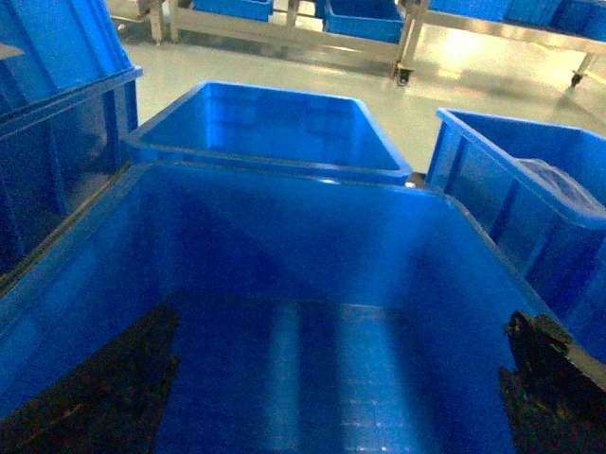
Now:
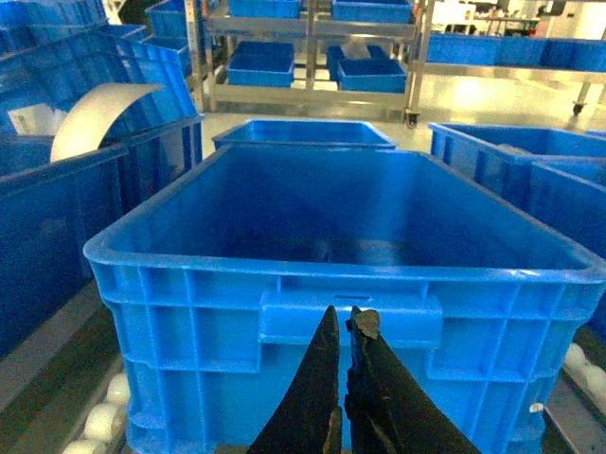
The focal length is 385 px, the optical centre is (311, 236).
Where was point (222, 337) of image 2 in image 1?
out of view
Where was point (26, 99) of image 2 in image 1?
out of view
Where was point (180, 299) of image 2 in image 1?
out of view
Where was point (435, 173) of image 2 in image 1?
[471, 253]
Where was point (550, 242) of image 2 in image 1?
out of view
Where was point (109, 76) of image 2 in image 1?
out of view
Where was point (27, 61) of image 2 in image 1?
out of view
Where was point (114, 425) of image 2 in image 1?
out of view
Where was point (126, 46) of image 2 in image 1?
out of view
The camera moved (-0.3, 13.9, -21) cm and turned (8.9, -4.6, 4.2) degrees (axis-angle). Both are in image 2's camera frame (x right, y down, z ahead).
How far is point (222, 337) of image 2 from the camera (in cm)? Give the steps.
In image 1: out of view, so can't triangulate
Estimated depth ≈ 23.7 cm
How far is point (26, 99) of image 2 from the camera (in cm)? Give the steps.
In image 1: out of view, so can't triangulate
Estimated depth ≈ 59.6 cm
